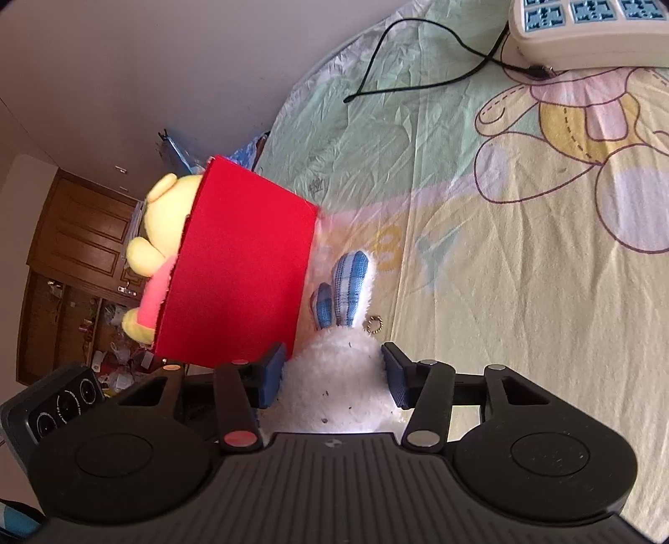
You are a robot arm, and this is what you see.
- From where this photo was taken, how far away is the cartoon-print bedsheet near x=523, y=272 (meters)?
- Roughly 0.149 meters
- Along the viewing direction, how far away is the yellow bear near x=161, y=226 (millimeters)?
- Roughly 247 millimeters
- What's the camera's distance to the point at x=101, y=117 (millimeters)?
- Roughly 915 millimeters
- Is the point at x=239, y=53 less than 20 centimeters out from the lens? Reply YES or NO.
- NO
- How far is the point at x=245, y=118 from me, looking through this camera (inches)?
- Roughly 32.0 inches
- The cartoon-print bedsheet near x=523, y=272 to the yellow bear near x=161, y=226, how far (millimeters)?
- Roughly 279 millimeters
